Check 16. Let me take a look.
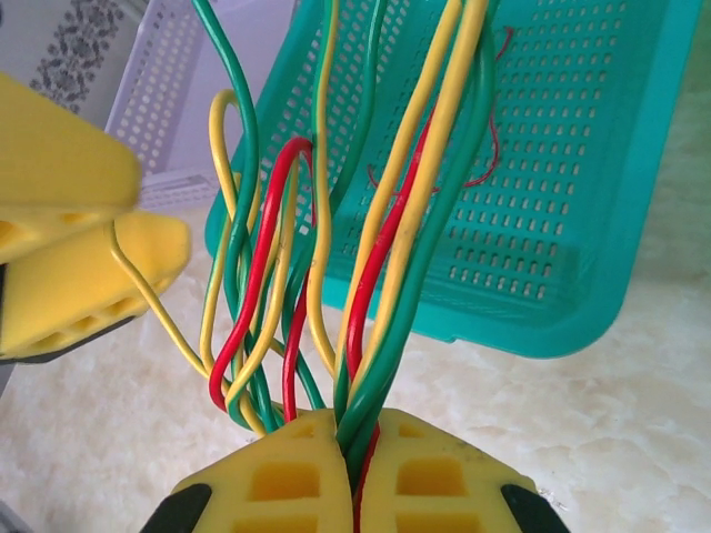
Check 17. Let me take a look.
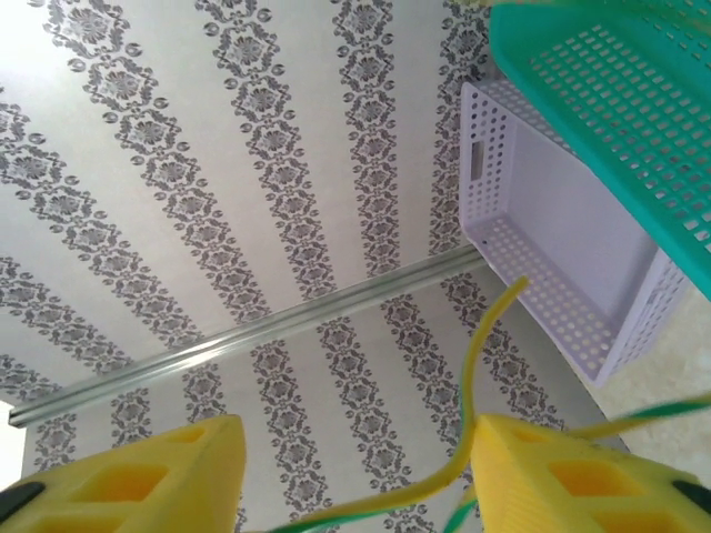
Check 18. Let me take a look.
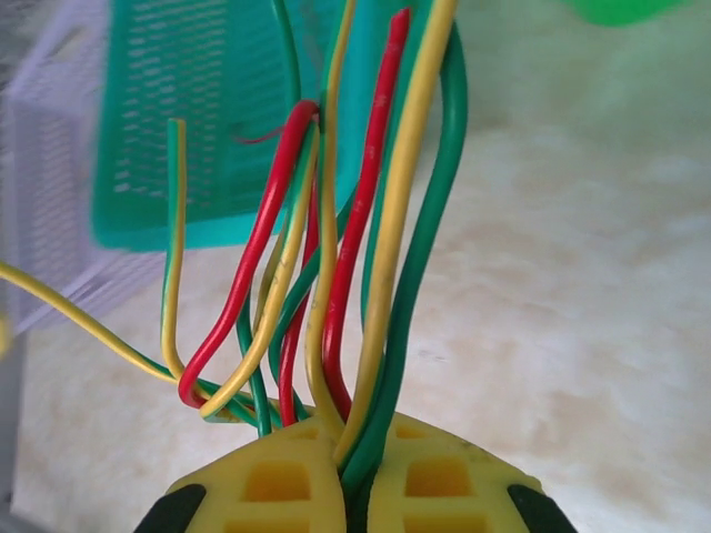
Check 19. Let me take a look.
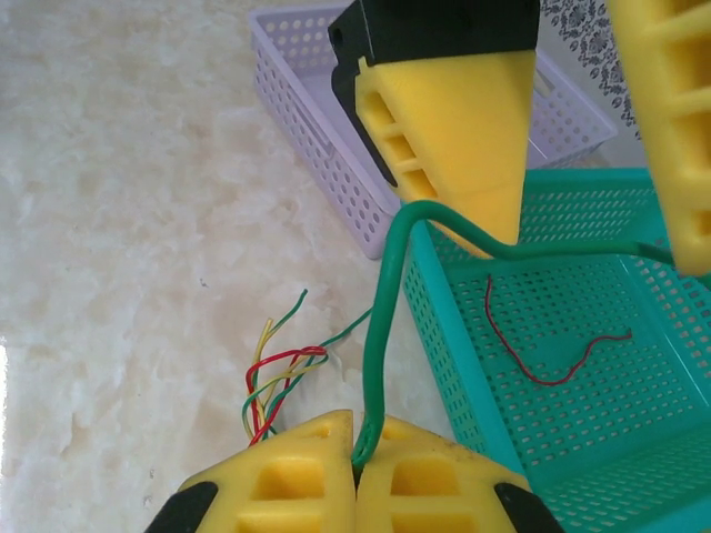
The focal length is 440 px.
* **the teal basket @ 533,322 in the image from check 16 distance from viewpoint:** 18.9cm
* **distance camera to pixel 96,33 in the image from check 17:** 41.0cm
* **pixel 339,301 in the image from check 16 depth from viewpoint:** 23.8cm
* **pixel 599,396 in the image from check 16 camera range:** 25.5cm
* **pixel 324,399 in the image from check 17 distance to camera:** 78.4cm
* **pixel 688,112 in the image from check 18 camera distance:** 21.3cm
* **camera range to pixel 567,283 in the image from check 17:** 62.4cm
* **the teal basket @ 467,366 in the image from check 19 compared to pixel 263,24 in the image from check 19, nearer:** The teal basket @ 467,366 in the image from check 19
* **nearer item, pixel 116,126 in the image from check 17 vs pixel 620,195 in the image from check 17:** Pixel 620,195 in the image from check 17
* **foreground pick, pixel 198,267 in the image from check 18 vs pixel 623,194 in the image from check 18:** Pixel 623,194 in the image from check 18
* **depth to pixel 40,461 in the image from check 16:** 49.2cm
